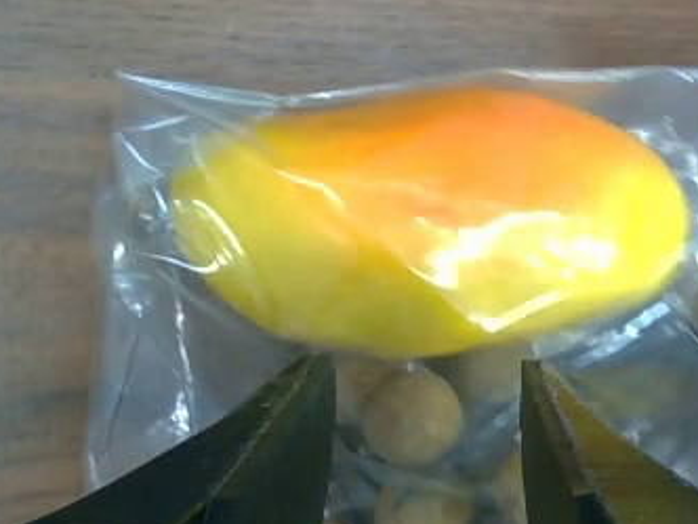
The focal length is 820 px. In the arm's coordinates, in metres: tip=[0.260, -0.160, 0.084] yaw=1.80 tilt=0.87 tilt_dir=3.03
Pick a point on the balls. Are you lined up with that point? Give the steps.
Balls: at (413, 413)
Spot straight below the gripper: (390, 354)
Error right in the picture ≈ 0.016 m
Error up in the picture ≈ -0.021 m
Picture right, in the arm's axes = (cos(yaw), sin(yaw)) = (cos(1.80), sin(1.80)) = (-0.227, 0.974)
Picture up, in the arm's axes = (-sin(yaw), cos(yaw)) = (-0.974, -0.227)
Move = error right × picture right + error up × picture up = 0.016 × (-0.227, 0.974) + (-0.021) × (-0.974, -0.227) = (0.017, 0.020) m
New position = tip + move = (0.260, -0.160) + (0.017, 0.020) = (0.277, -0.140) m
Distance to move = √(0.017² + 0.020²) = 0.026 m
Lined up (within 0.02 m)? 0.026 ≥ 0.02, so no
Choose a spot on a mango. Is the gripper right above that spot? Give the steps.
Mango: at (438, 217)
Spot straight below the gripper: (390, 354)
Error right in the picture ≈ 0.008 m
Error up in the picture ≈ 0.029 m
Picture right, in the arm's axes = (cos(yaw), sin(yaw)) = (cos(1.80), sin(1.80)) = (-0.227, 0.974)
Picture up, in the arm's axes = (-sin(yaw), cos(yaw)) = (-0.974, -0.227)
Move = error right × picture right + error up × picture up = 0.008 × (-0.227, 0.974) + 0.029 × (-0.974, -0.227) = (-0.030, 0.001) m
New position = tip + move = (0.260, -0.160) + (-0.030, 0.001) = (0.230, -0.159) m
Distance to move = √((-0.030)² + 0.001²) = 0.030 m
Lined up (within 0.02 m)? 0.030 ≥ 0.02, so no
